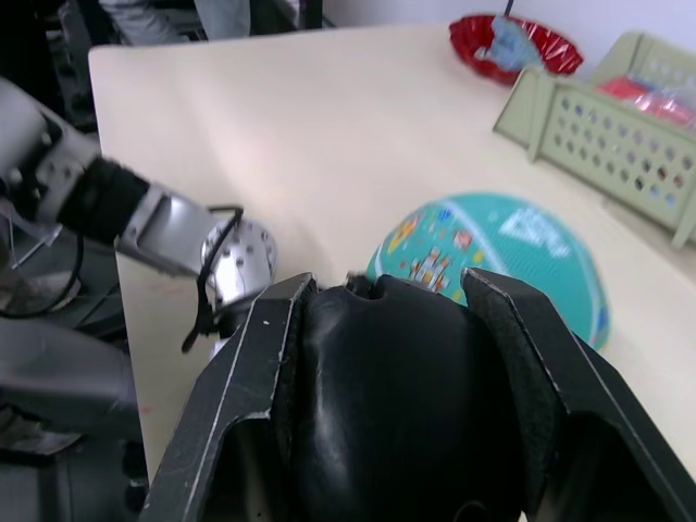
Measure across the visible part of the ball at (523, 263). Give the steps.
True size ≈ 13.8 cm
Opposite edges: (399, 224), (602, 288)
Size in pixels = √((602 - 399)² + (288 - 224)²) = 213 px
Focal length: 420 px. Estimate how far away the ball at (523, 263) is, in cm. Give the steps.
Distance from the camera = focal length · true size / size in pixels = 420 · 13.8 / 213 = 27.2 cm
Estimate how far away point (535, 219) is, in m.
0.27
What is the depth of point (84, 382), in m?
0.48
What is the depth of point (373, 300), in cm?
7.9
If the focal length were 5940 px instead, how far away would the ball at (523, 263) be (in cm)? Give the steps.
Distance from the camera = focal length · true size / size in pixels = 5940 · 13.8 / 213 = 384.8 cm
